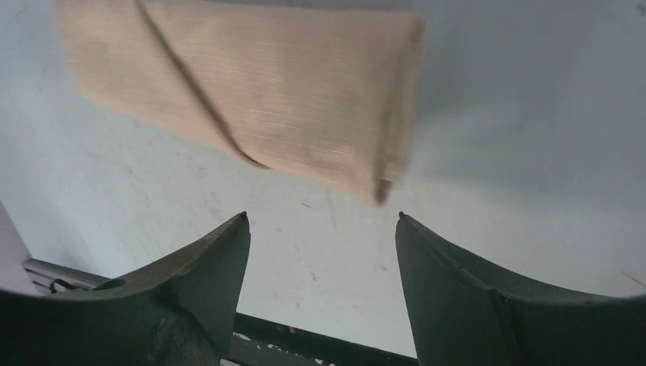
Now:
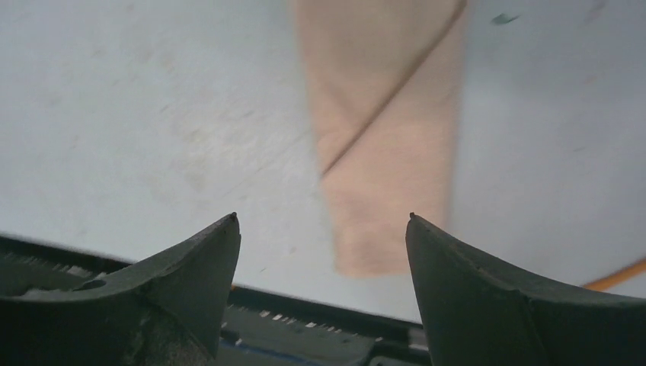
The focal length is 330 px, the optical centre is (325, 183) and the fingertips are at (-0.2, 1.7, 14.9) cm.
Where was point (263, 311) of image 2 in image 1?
[318, 359]
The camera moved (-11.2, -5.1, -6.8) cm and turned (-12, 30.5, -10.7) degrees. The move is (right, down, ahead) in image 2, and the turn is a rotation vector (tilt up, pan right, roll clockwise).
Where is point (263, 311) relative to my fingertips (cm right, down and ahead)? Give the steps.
In image 1: (318, 359)
Lens distortion: small
Corrected for the turn = (318, 359) rotated by (12, -30.5, 10.7) degrees = (99, 279)
Parallax in x = 99 - 263 = -164 px
Pixels from centre = 99 - 325 = -226 px
Depth = (focal length * move right - pixels from centre * move ahead) / parallax = (330 * (-11.2) - (-226) * (-6.8)) / (-164) = (-3696 - 1536.8) / (-164) = -5232.8 / (-164) = 31.9 cm
Right of the camera = (x - centre x) * depth / focal length = (263 - 325) * 31.9 / 330 = -6.0 cm
Down from the camera = (y - centre y) * depth / focal length = (311 - 183) * 31.9 / 330 = 12.4 cm
Offset = (right, down, depth) - fingertips = (-6.0, 12.4, 31.9) - (-0.2, 1.7, 14.9) = (-5.8, 10.7, 17.0) cm
Between the fingers? no
